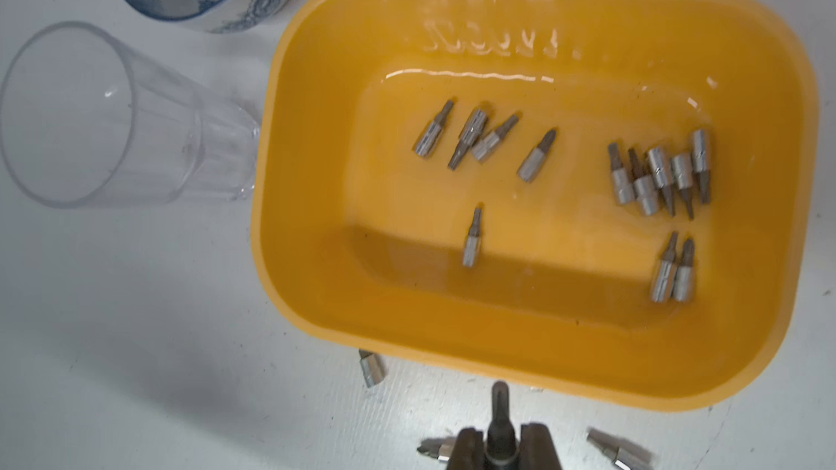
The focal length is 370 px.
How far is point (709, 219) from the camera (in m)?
0.21
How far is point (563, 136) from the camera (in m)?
0.22
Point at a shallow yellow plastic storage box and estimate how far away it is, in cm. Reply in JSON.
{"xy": [635, 63], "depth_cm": 20.5}
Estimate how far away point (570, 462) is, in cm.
21.9
